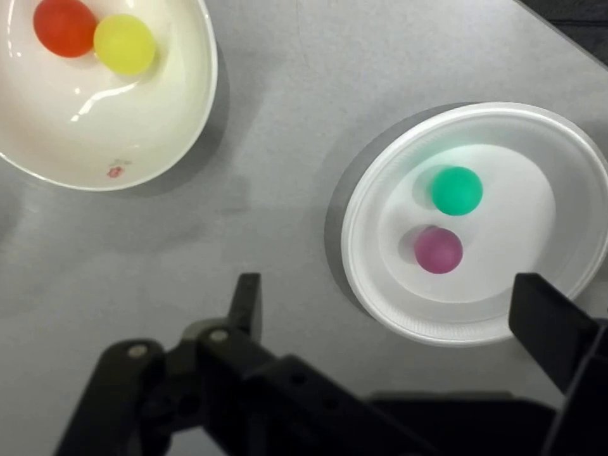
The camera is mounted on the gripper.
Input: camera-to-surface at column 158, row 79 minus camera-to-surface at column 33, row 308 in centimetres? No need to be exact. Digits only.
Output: -10
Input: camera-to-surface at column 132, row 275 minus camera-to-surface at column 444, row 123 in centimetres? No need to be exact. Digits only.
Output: 8
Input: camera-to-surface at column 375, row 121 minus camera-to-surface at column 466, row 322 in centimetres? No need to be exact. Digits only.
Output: -6
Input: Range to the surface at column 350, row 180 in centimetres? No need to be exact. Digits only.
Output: 39
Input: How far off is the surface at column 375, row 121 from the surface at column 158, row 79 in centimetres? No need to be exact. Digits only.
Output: 17
